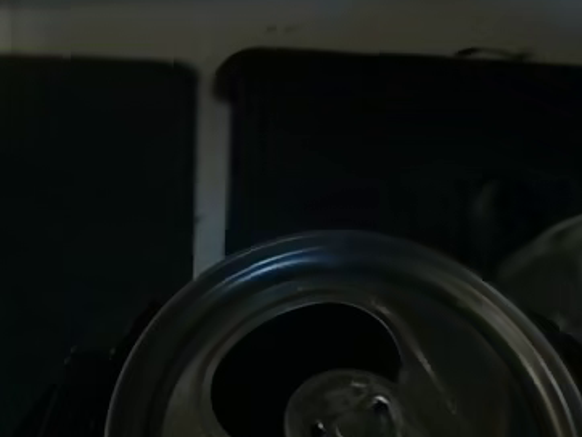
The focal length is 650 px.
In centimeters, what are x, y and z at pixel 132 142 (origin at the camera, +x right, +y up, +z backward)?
(-13.2, 6.3, -53.6)

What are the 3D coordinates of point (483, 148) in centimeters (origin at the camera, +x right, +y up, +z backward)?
(16.0, 5.8, -54.2)

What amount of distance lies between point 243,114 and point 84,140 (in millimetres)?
135

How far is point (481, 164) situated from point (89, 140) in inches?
12.88

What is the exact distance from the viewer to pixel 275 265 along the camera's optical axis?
8.7cm

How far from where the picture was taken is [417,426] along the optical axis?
77 mm

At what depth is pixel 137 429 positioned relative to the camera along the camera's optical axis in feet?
0.251

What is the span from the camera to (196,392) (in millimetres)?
80

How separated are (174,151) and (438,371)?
1.560 feet

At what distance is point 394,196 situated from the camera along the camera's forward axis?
533mm

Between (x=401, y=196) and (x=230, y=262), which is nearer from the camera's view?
(x=230, y=262)

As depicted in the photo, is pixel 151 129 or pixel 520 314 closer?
pixel 520 314

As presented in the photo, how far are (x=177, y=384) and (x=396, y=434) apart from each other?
2.8cm

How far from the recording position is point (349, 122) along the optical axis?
54.6 centimetres

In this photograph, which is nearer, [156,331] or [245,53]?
[156,331]

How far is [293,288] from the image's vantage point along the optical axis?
86 millimetres

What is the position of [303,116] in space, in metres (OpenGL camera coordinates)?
(0.010, 0.086, -0.549)

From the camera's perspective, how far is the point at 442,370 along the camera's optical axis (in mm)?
80

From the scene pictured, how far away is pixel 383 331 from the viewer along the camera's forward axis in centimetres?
8.5

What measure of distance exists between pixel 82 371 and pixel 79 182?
480 millimetres

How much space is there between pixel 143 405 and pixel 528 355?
48 mm
